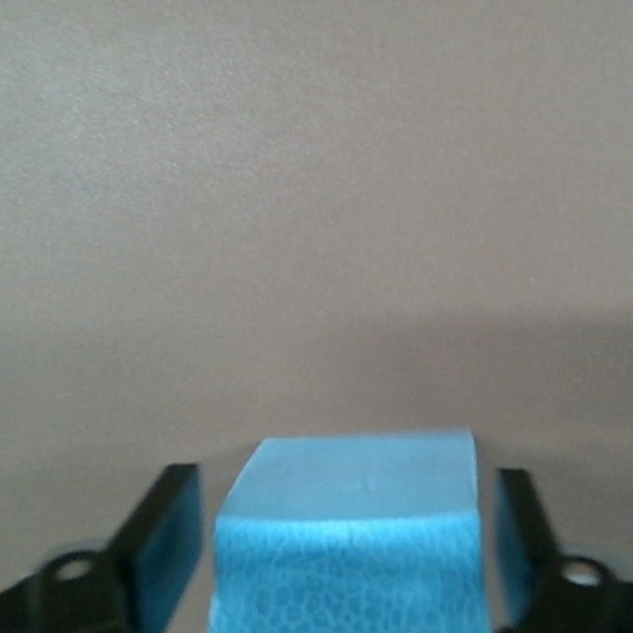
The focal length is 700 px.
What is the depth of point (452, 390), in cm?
19.8
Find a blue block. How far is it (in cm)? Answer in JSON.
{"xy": [347, 545], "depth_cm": 13.3}
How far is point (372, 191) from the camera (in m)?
0.197
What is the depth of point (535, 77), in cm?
19.5
